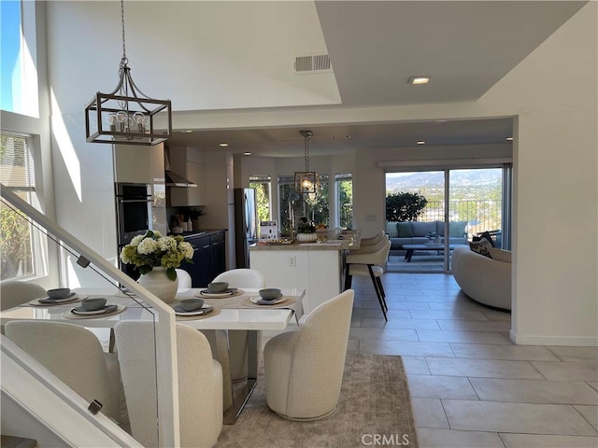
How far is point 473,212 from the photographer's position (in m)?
8.55

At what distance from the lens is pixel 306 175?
6797mm

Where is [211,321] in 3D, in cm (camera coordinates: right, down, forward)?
(-52, 58, 260)

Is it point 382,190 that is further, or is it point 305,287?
point 382,190

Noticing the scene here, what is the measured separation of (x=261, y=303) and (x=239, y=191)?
6665mm

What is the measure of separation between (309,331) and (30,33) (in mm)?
4574

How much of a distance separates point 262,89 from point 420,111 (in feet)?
5.38

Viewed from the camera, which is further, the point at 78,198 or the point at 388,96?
the point at 78,198

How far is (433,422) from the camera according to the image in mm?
2918

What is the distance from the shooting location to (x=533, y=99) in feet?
13.9

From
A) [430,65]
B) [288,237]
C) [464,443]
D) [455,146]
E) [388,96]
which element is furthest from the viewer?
[455,146]

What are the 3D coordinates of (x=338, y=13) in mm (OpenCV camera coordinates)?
(209, -1107, 2297)

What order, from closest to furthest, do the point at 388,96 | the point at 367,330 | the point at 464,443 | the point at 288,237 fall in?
the point at 464,443 < the point at 388,96 < the point at 367,330 < the point at 288,237

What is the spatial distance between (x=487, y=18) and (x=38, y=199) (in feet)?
15.5

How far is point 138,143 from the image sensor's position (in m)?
2.95

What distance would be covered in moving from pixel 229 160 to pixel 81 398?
740 centimetres

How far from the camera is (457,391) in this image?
335 centimetres

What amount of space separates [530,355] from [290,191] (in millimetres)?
7278

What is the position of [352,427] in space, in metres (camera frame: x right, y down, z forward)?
(0.35, 1.31, 2.81)

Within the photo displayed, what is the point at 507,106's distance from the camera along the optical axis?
4.29m

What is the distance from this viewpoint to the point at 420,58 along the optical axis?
9.77 feet

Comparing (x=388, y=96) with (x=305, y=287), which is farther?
(x=305, y=287)

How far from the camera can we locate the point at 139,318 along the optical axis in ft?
6.26
